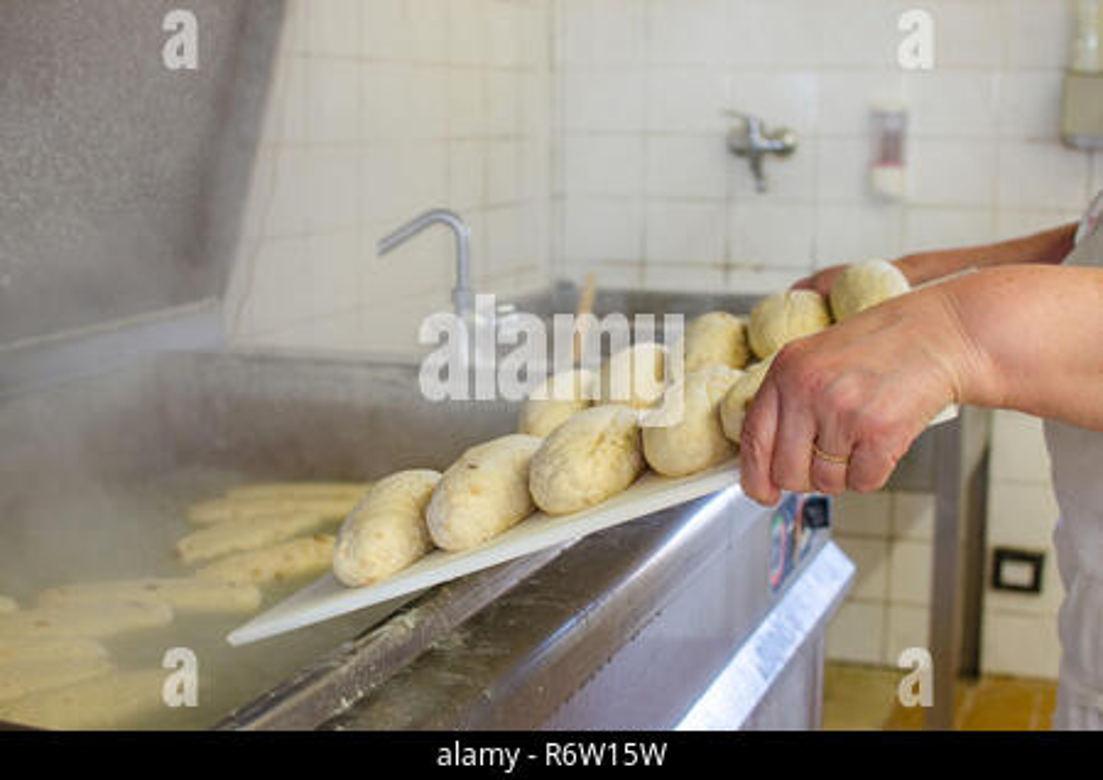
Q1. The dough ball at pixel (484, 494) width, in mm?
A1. Something like 59 millimetres.

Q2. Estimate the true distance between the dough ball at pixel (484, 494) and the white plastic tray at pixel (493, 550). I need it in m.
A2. My estimate is 0.051 metres.

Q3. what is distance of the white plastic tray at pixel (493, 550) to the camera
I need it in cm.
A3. 133.7 centimetres or so.

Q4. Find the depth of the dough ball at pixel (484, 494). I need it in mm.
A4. Approximately 1373 millimetres.

